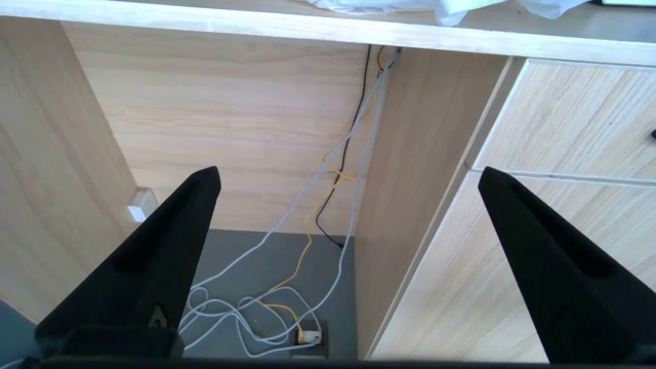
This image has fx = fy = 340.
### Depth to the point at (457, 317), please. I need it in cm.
Depth: 62.1 centimetres.

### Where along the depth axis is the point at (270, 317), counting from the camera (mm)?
Around 1065 millimetres.

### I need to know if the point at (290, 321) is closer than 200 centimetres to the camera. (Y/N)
Y.

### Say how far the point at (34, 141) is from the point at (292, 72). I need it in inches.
roughly 21.9 inches

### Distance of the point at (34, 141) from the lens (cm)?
The depth is 69.5 centimetres.

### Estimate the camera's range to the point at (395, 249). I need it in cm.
Approximately 66.7 centimetres.

